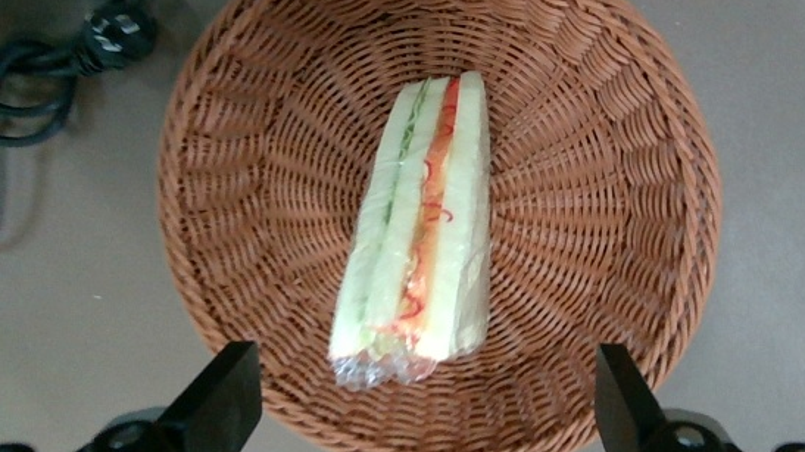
how far left or right do the fingers have to go to be in line with the basket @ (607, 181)
Measure in cm.
Answer: right by 8.6 centimeters
Can you tell how far the basket is from the camera, in cm?
Answer: approximately 31.4 centimeters
In the robot's wrist image, does the tool tip move up or down to aim at the basket?
Answer: up
